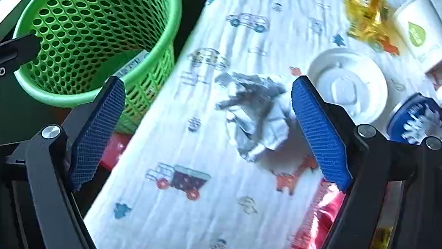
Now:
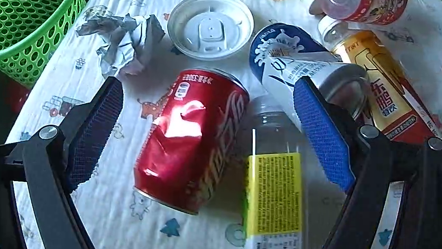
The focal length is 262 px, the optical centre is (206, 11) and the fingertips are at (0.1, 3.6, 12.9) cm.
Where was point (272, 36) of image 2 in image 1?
[422, 113]
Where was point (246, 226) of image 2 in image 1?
out of view
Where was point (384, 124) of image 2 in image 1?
out of view
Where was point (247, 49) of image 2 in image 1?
[386, 118]
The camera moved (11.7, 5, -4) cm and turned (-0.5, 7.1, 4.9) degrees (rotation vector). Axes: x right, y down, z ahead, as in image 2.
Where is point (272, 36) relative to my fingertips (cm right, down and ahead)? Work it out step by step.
Same point in image 1: (422, 113)
Lens distortion: too large to triangulate
Estimated depth ~ 21.8 cm
Right of the camera ~ 5.7 cm
Down from the camera ~ 2.2 cm
From the fingertips = (right, down, depth) - fingertips = (5.7, 2.2, 21.8) - (0.1, 3.6, 12.9) = (5.6, -1.4, 8.9) cm
Would the fingertips close on that exact spot? no
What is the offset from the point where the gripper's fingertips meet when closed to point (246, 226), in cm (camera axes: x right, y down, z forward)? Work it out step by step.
Same point in image 1: out of view, so can't triangulate
Estimated depth ~ 13.3 cm
Right of the camera ~ 2.8 cm
Down from the camera ~ 14.8 cm
From the fingertips = (right, down, depth) - fingertips = (2.8, 14.8, 13.3) - (0.1, 3.6, 12.9) = (2.7, 11.2, 0.4) cm
Would the fingertips close on that exact spot? no
